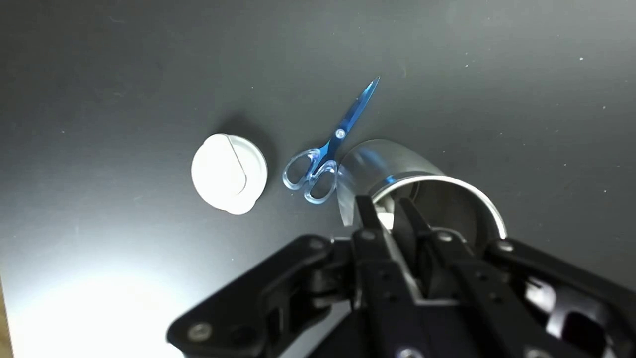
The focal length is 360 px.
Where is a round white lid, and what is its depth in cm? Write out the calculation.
Location: (230, 174)
Edges: (194, 155), (263, 189)
Apparent size = √((263 − 194)² + (189 − 155)²) = 77 px
Physical size ≈ 8.8 cm
Distance from the camera = focal length × physical size / apparent size = 360 × 8.8 / 77 = 41.1 cm
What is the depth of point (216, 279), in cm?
46.0
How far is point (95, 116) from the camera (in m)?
0.430
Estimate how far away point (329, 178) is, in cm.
42.8
